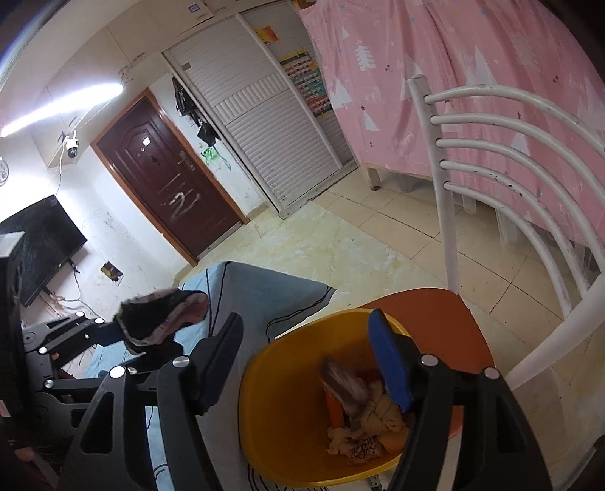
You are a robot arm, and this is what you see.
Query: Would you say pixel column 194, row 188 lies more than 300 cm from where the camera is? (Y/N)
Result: N.
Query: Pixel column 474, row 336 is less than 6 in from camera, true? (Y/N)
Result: N.
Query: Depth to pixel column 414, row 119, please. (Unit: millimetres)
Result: ~908 mm.
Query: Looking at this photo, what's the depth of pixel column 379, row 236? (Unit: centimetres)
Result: ~133.4 cm.
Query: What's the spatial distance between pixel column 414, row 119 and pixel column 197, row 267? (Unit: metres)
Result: ~2.518 m.
